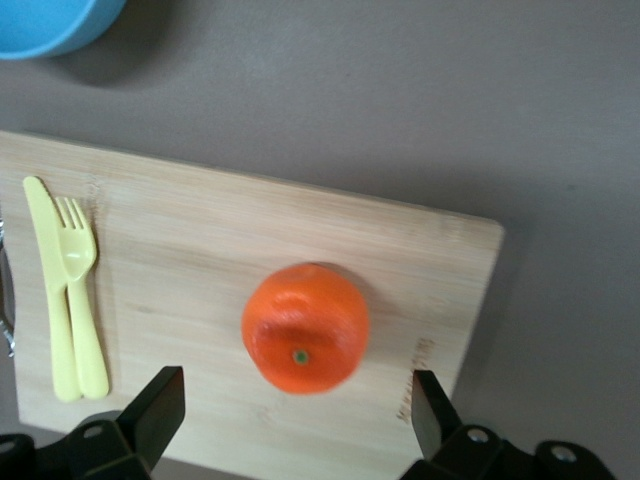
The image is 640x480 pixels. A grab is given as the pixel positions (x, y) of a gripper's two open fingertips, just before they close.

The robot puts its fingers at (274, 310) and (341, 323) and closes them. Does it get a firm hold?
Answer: No

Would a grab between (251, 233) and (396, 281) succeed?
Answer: No

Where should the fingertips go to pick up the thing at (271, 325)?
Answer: [[237, 295], [378, 338]]

